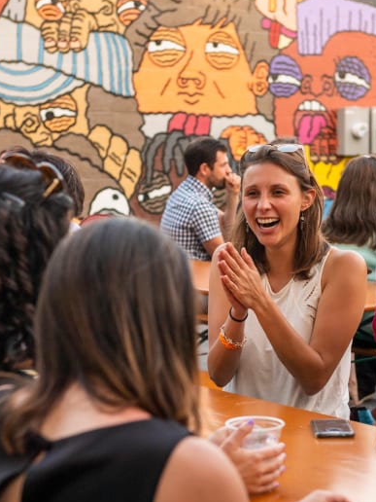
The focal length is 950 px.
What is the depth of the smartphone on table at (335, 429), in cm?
264.3
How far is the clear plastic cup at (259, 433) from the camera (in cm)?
224.0
